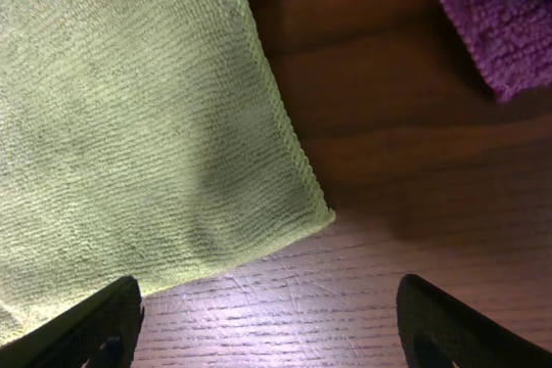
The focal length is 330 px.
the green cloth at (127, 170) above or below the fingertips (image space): above
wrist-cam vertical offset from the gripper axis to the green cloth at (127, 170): 2 cm up
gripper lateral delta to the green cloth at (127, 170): 5 cm left
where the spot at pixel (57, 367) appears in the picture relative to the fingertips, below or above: below
